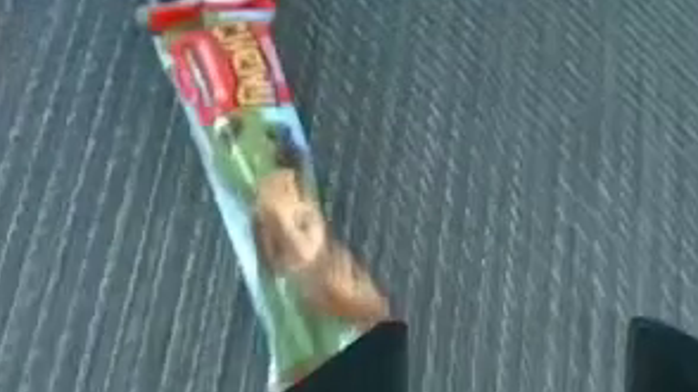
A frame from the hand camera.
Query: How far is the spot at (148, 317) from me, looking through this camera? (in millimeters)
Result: 218 millimeters
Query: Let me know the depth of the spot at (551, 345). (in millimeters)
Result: 215 millimeters
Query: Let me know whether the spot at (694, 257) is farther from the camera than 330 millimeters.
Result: nope
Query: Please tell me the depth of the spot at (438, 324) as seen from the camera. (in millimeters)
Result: 217 millimeters
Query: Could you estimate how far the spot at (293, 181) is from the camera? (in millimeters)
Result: 206 millimeters
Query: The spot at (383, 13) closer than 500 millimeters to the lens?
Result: yep
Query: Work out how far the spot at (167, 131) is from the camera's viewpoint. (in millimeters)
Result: 237 millimeters
